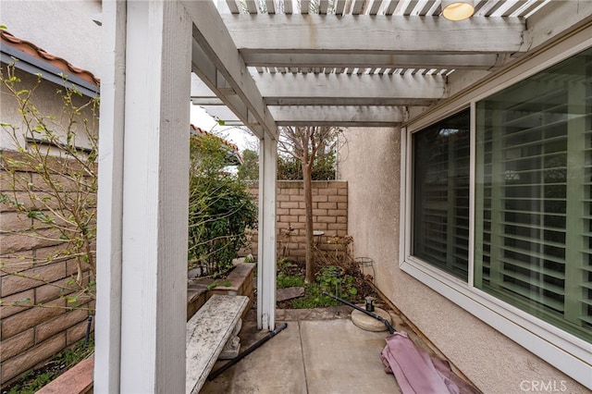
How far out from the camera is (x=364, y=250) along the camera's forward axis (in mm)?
4953

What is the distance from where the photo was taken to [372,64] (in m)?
1.83

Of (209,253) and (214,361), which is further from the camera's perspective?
(209,253)

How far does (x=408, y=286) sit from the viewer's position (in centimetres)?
332

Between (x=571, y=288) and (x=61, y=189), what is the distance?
357 cm

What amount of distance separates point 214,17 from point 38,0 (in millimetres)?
2635

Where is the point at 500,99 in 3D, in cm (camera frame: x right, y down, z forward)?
(181, -86, 207)

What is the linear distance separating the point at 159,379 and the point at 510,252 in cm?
256

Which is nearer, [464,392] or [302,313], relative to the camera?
[464,392]

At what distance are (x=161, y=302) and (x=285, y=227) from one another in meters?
5.08

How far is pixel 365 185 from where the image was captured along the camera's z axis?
4965mm

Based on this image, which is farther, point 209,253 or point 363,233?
point 363,233

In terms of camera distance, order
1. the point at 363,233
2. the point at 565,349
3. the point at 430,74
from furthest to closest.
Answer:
the point at 363,233
the point at 430,74
the point at 565,349

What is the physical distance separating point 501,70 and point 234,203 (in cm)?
315

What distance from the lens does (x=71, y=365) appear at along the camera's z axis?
5.98 feet

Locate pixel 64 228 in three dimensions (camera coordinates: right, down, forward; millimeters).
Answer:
(-1498, 206, 1521)

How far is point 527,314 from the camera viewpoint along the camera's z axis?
176 centimetres

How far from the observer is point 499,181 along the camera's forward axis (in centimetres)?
207

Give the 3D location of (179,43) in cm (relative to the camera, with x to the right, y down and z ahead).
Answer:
(-40, -53, 82)

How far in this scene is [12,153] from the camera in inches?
64.8

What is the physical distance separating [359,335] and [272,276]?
1348mm

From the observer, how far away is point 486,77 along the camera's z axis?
2072 mm

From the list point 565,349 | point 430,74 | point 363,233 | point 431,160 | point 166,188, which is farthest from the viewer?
point 363,233
